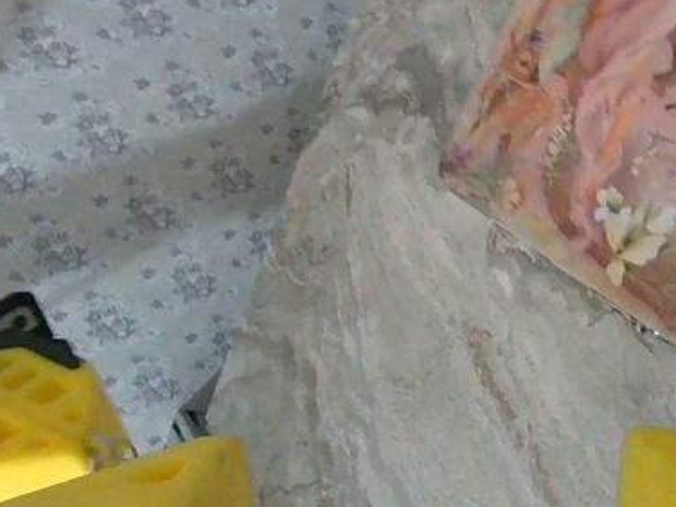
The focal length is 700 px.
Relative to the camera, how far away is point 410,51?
21.66 inches

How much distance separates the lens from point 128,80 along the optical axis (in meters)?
0.666

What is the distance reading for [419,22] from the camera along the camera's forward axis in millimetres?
550

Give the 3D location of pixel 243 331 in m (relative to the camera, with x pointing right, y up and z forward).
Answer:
(-0.087, -0.073, 0.688)

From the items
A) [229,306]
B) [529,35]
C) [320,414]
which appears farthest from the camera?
[229,306]

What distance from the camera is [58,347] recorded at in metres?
0.246

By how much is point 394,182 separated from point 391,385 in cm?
15.1

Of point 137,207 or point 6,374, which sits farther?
point 137,207

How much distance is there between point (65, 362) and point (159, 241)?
1.623 ft

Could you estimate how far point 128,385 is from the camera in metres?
0.753

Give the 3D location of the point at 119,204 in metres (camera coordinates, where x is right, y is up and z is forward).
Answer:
(-0.205, 0.048, 0.695)

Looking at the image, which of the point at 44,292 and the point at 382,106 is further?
the point at 44,292

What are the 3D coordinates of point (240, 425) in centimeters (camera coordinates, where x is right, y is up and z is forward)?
(-8.4, -15.1, 64.8)

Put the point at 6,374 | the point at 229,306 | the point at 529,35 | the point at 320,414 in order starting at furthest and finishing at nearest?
the point at 229,306, the point at 320,414, the point at 529,35, the point at 6,374

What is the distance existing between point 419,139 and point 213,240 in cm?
30.8

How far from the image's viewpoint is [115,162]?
26.90 inches

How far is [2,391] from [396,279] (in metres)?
0.304

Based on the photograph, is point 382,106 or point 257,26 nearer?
point 382,106

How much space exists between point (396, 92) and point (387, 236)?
0.122 meters

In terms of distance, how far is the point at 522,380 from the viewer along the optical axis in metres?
0.375

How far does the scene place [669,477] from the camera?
0.242 ft

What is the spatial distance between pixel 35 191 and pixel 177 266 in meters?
0.150

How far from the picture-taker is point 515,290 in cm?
39.3
